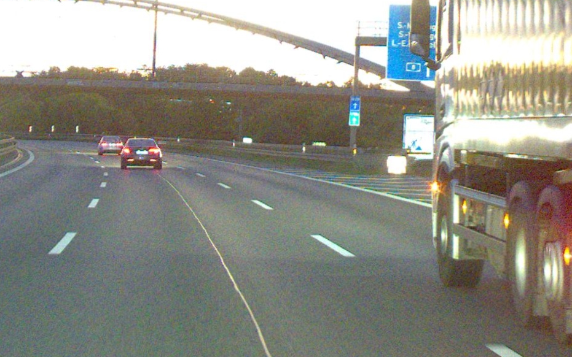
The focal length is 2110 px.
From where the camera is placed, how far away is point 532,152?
1663 centimetres

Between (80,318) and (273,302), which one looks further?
(273,302)

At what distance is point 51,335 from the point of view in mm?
15914

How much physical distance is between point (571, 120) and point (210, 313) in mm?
4241

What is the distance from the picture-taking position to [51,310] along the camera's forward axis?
1796 cm

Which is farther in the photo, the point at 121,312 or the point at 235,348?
the point at 121,312

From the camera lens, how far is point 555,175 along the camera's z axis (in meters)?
18.2

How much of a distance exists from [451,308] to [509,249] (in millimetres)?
1091

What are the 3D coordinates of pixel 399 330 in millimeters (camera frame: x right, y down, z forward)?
(872, 1169, 16314)

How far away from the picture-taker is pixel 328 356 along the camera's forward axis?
14.4 metres

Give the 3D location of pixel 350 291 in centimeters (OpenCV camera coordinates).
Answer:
(62, 108, 2030)

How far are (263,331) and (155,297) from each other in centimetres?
360

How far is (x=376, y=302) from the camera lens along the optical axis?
62.5 feet

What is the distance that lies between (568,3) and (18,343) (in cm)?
462

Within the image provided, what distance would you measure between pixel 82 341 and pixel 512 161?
15.1 feet

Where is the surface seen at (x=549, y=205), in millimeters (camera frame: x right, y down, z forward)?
(2006, 206, 16101)

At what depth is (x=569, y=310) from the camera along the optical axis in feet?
50.1

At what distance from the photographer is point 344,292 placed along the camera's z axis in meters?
19.9

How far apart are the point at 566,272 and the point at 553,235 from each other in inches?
13.9

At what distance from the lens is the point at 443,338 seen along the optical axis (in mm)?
15631

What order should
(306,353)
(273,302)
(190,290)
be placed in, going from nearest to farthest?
1. (306,353)
2. (273,302)
3. (190,290)

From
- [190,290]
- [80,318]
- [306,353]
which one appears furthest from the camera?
[190,290]
